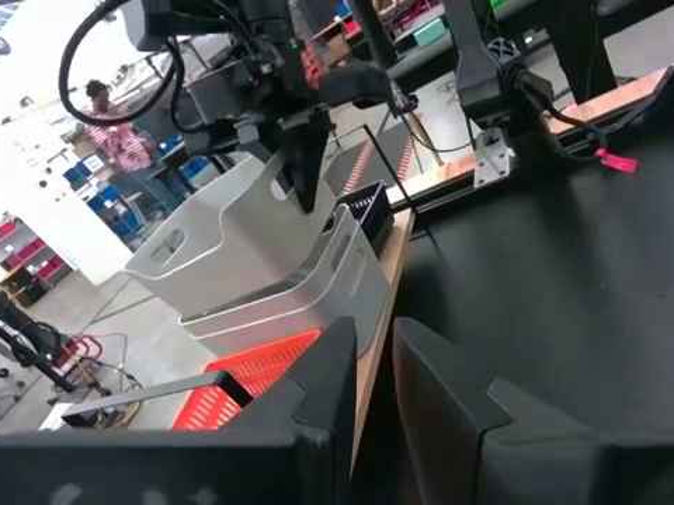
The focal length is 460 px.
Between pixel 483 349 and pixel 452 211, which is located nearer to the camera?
pixel 483 349

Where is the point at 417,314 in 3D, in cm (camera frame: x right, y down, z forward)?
(9.1, 7.0, 51.3)

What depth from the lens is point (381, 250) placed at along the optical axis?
56.7cm

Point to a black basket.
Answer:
(364, 208)

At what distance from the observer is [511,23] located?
2.738ft

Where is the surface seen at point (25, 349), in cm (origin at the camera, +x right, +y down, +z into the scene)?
(-212.0, 66.6, 305.0)

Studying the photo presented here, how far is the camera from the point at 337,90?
342mm

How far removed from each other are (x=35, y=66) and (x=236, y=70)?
18.034 feet

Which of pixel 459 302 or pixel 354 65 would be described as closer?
pixel 354 65

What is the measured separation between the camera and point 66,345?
3337 mm

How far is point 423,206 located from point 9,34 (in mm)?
5394

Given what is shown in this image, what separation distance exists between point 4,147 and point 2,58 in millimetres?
862

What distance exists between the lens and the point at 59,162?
15.882ft

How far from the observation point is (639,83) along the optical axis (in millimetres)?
615

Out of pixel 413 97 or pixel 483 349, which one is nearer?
pixel 483 349

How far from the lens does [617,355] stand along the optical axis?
13.41 inches

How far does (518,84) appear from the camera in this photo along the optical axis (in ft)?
1.74

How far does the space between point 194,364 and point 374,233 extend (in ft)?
8.11
